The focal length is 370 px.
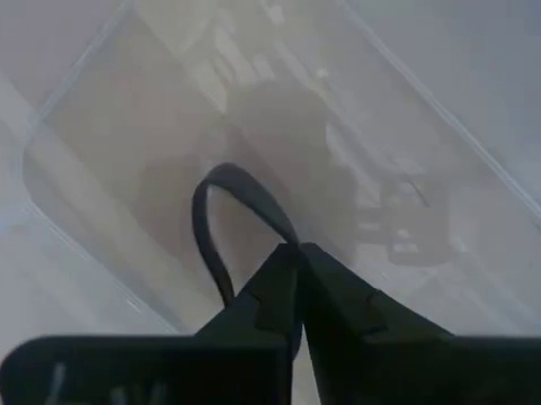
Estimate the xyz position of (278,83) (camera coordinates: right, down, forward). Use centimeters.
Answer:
(0.2, -3.6, 11.1)

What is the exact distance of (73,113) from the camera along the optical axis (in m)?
0.114

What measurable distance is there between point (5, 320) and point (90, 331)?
3.3cm

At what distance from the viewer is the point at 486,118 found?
11.2 centimetres

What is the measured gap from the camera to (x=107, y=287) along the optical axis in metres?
0.127

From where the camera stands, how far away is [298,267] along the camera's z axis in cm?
9.5

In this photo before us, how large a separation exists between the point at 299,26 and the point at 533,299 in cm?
11.6

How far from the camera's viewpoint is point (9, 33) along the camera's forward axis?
0.109 m

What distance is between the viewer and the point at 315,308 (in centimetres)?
8.3

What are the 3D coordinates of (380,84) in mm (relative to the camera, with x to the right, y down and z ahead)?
(33, -35, 111)

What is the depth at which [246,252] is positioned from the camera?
0.405 feet

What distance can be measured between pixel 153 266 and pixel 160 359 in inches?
3.80

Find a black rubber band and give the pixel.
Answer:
(220,225)

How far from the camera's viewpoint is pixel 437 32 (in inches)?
4.22

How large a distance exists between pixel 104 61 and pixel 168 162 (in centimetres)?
3.7
